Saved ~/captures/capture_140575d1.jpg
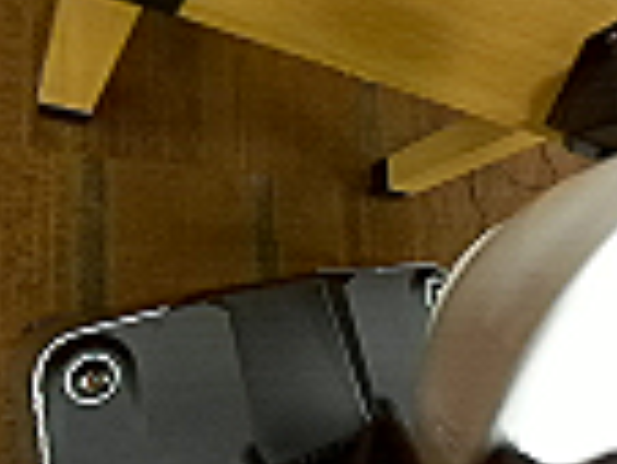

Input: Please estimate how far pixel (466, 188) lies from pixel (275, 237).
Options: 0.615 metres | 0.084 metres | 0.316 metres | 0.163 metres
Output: 0.615 metres
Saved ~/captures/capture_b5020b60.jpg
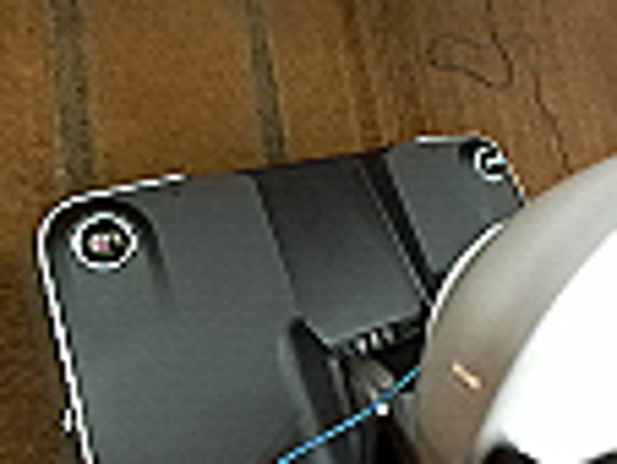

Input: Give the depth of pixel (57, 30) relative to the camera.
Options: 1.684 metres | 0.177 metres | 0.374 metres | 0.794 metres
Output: 0.794 metres
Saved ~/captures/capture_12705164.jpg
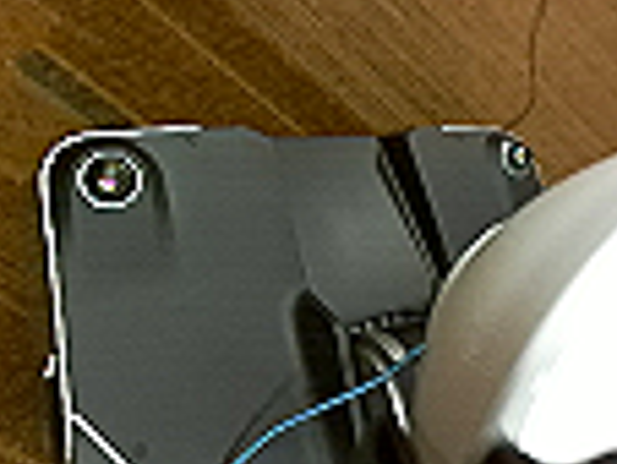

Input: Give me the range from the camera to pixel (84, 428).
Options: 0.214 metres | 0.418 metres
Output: 0.418 metres
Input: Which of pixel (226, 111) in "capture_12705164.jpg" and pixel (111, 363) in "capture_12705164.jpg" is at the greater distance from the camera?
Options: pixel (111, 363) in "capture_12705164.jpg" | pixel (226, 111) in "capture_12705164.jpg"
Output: pixel (226, 111) in "capture_12705164.jpg"
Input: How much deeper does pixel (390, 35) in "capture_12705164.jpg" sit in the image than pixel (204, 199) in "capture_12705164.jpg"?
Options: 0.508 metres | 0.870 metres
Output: 0.508 metres
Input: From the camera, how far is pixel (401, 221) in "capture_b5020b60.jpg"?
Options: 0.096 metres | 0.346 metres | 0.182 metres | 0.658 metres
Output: 0.658 metres
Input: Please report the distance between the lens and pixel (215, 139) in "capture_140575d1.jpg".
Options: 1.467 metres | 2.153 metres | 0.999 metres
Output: 0.999 metres
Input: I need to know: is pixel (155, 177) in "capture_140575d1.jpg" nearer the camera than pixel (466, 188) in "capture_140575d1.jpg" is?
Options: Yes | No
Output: Yes
